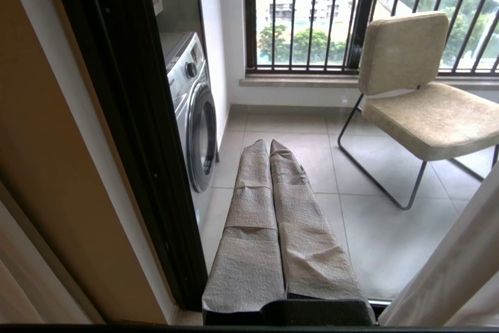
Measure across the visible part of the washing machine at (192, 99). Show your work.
Real span ≈ 79.6 cm
Edge pixels: (179, 33), (211, 194)
Apparent span = √((211 - 179)² + (194 - 33)²) = 164 px
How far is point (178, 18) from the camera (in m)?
1.340
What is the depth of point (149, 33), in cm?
55.7
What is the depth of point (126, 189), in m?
0.732
